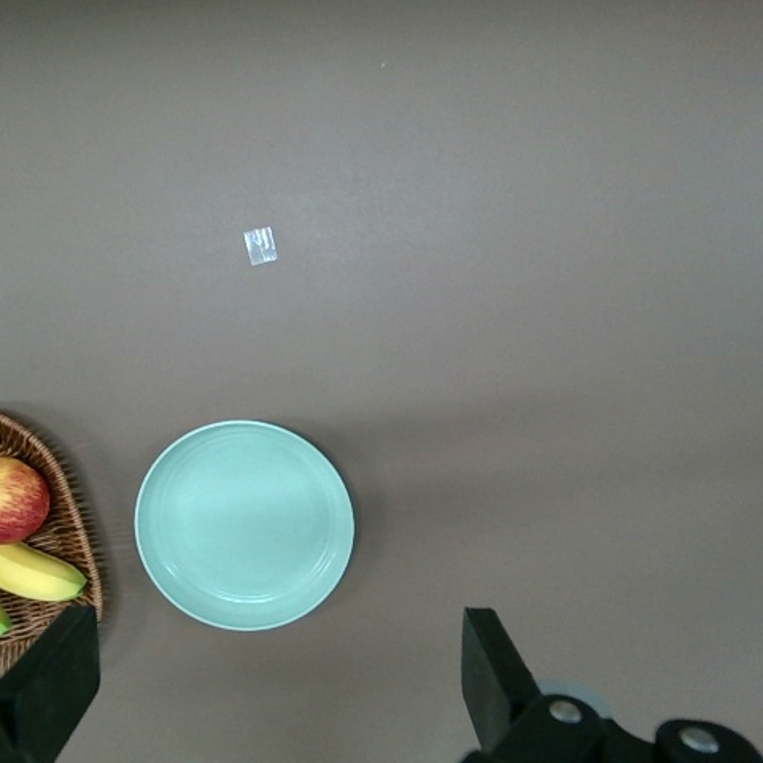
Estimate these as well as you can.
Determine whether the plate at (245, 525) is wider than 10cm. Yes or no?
yes

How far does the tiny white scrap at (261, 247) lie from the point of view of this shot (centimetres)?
54.7cm

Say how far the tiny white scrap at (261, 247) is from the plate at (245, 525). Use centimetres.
25.6cm

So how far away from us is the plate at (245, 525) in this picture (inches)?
22.7in

